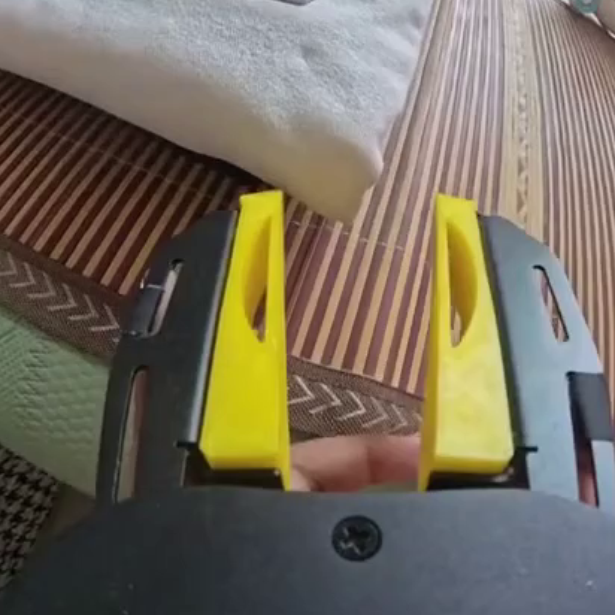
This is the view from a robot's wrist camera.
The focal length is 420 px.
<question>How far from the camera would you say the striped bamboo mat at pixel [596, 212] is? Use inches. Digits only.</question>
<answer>12.7</answer>
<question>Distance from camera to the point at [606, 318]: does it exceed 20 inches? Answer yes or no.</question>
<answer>no</answer>
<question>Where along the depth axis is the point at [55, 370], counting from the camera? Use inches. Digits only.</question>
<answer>8.6</answer>
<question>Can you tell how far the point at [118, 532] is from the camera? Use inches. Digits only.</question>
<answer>2.2</answer>
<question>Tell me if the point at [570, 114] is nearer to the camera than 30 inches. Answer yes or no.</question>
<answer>yes</answer>
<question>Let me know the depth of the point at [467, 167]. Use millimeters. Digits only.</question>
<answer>305</answer>
